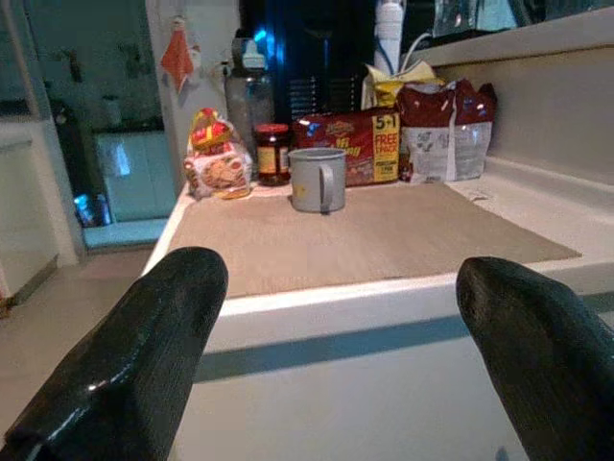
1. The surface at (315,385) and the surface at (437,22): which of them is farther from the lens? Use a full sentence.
Of the surface at (315,385) and the surface at (437,22), the one farther from the camera is the surface at (437,22).
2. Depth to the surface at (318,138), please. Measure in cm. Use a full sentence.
The surface at (318,138) lies at roughly 65.3 centimetres from the camera.
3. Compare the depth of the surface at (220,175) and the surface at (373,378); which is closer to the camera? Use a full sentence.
Looking at the surface at (220,175) and the surface at (373,378), what sits nearer the lens is the surface at (373,378).
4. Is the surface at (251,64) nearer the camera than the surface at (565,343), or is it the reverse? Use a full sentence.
Depth-wise, of the surface at (251,64) and the surface at (565,343), the nearer is the surface at (565,343).
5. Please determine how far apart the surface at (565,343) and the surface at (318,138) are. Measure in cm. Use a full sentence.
The surface at (565,343) and the surface at (318,138) are 61.5 centimetres apart.
